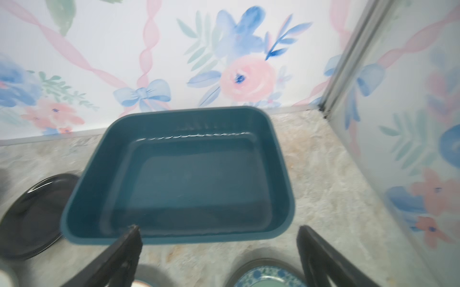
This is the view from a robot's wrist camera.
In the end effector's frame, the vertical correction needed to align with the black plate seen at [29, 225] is 18.2cm down.
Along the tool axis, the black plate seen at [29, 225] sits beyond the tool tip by 14.4cm.
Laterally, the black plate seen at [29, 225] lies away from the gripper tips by 36.7cm to the left.
